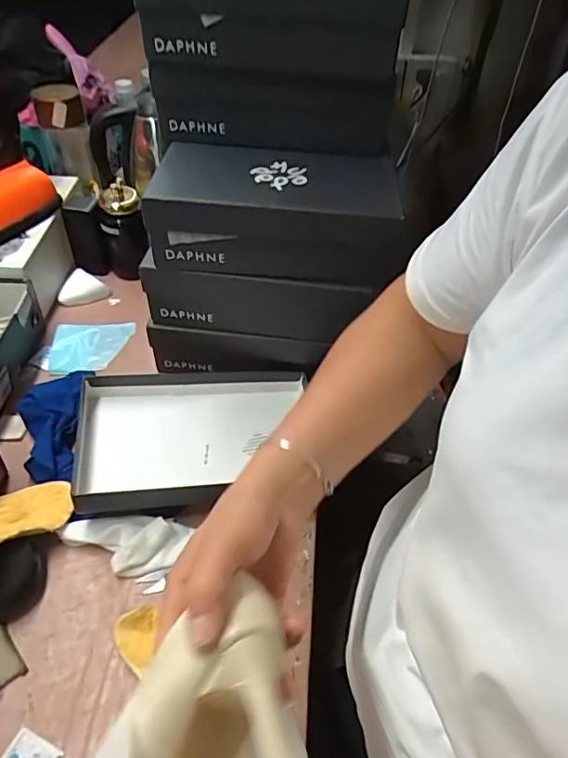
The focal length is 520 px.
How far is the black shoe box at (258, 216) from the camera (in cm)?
66.2
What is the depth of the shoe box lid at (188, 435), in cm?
71.8
